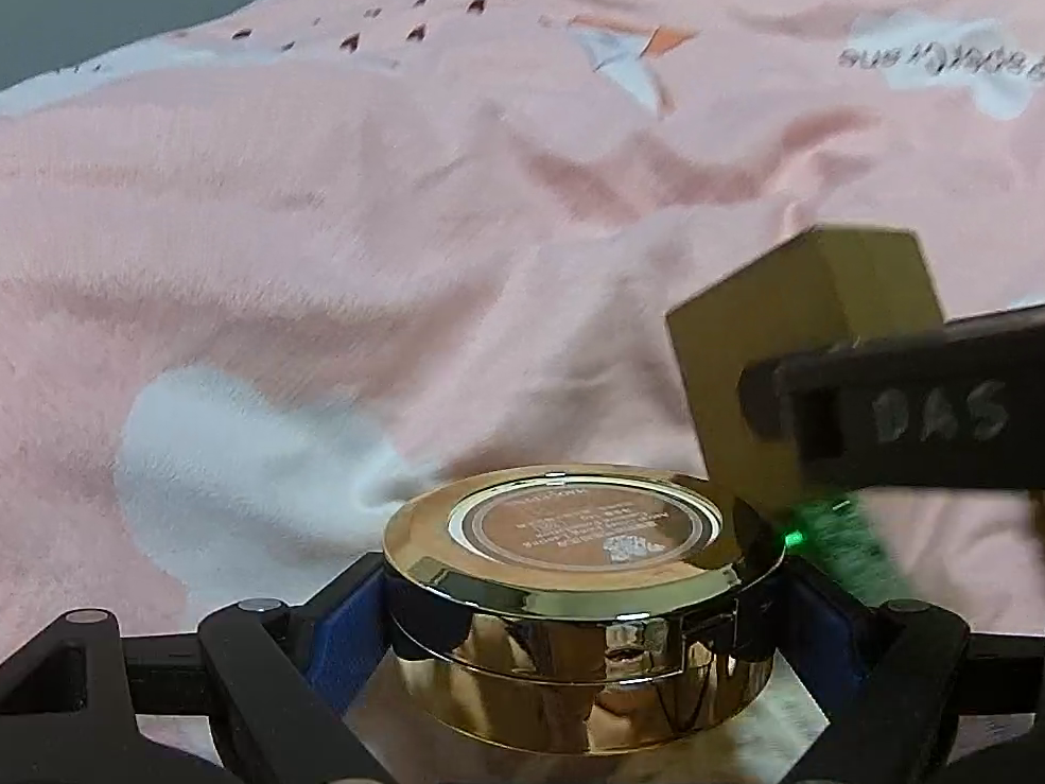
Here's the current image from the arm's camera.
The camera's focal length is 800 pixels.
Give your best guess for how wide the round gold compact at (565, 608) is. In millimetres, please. 61
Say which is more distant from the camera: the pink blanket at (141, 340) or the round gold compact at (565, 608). pink blanket
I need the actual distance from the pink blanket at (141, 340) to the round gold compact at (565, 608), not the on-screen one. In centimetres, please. 11.5
